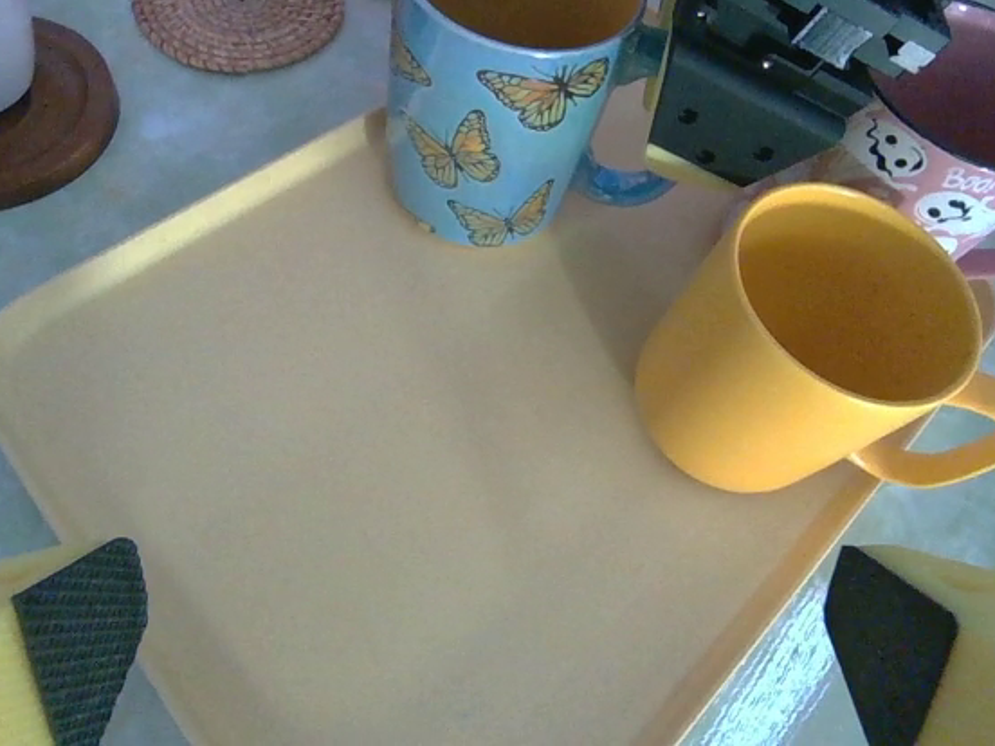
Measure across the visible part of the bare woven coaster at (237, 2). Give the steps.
Actual span ≈ 10.7 cm
Edge pixels: (132, 2), (343, 2)
Apparent span = 343 - 132 = 211 px
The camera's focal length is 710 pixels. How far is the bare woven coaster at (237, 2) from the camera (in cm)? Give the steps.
Depth = focal length · actual span / apparent span = 710 · 10.7 / 211 = 36.0 cm
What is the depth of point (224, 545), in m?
0.244
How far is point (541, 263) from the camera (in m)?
0.320
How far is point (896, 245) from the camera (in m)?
0.237
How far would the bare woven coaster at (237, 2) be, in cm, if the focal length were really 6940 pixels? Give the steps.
Depth = focal length · actual span / apparent span = 6940 · 10.7 / 211 = 351.9 cm
